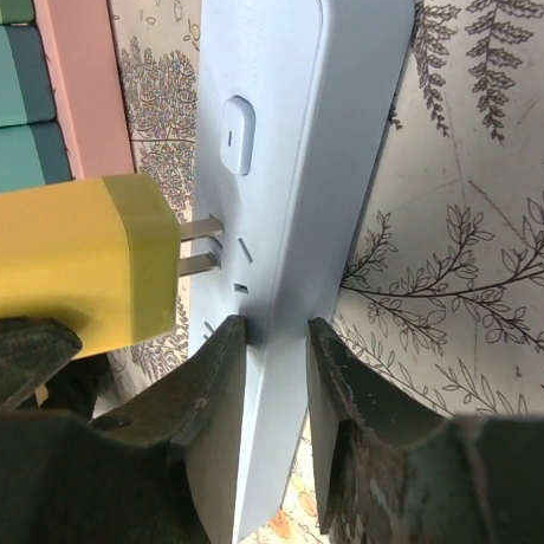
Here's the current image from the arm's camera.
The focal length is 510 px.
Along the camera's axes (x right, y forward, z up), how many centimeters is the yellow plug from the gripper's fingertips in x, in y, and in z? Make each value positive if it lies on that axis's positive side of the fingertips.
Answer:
-4.3, -4.2, 2.3
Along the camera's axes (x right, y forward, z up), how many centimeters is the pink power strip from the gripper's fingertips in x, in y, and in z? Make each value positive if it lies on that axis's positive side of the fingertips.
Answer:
-8.3, 7.3, 12.2
